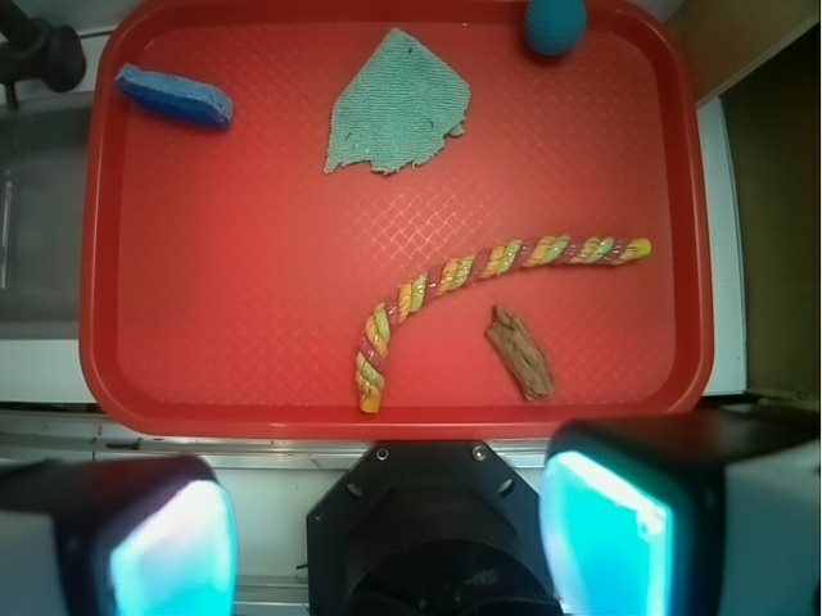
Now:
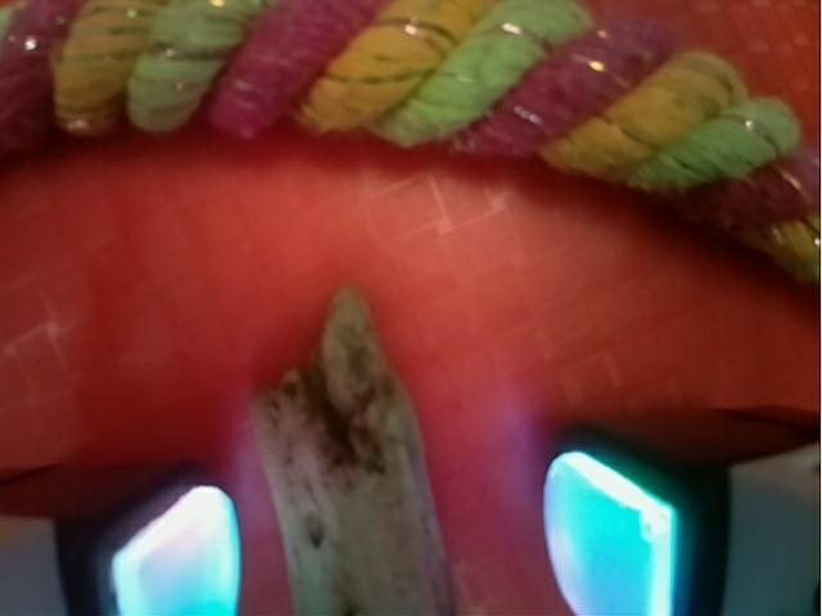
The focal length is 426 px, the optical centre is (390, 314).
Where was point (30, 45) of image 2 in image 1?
[434, 285]
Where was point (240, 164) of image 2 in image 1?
[467, 289]
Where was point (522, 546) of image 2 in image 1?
[554, 342]
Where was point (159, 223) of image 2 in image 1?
[457, 306]
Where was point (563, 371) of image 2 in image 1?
[545, 302]
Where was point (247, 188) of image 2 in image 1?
[470, 293]
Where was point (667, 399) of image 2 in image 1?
[572, 299]
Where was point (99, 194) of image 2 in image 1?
[443, 306]
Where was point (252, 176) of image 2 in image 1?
[470, 291]
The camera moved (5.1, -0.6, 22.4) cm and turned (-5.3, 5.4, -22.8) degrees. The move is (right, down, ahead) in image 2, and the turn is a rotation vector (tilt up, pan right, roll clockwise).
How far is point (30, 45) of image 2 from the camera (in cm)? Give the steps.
In image 1: (434, 285)
Lens distortion: too large to triangulate
Depth ≈ 3.9 cm
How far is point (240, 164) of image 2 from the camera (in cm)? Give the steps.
In image 1: (467, 289)
Lens distortion: small
Without the rotation = (467, 289) rotated by (5.3, -5.4, 22.8) degrees = (439, 275)
Shift in x = 439 - 240 = 199 px
Pixels from centre = 439 - 390 = 49 px
Depth = (focal length × move right - pixels from centre × move ahead) / shift = (426 × 5.1 - 49 × 22.4) / 199 = (2172.6 - 1097.6) / 199 = 1075 / 199 = 5.4 cm
